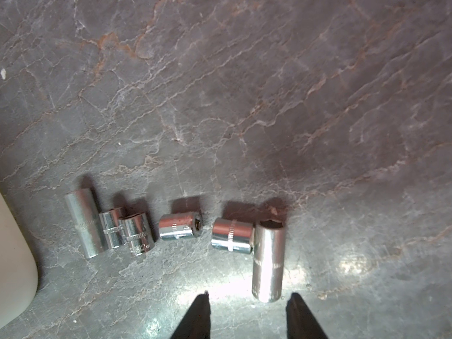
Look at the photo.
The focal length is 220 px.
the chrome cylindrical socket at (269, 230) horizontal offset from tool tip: right: 14 millimeters
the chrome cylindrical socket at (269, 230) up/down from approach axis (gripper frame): up: 3 millimeters
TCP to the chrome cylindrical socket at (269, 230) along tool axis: 47 millimeters
